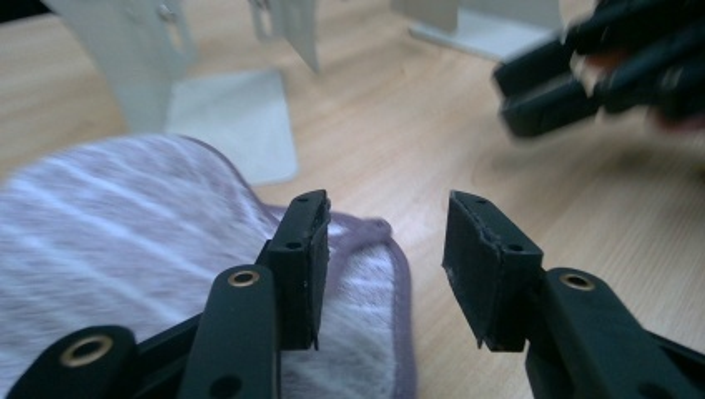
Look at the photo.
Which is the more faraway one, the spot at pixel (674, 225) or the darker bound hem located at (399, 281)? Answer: The spot at pixel (674, 225).
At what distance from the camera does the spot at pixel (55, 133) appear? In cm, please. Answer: It's about 24.5 centimeters away.
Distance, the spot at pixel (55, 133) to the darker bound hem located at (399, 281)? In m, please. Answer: ~0.252 meters
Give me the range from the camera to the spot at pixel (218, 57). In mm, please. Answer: Its depth is about 324 millimeters.
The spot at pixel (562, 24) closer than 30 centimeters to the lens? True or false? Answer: False
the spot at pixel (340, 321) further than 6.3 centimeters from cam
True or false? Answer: True
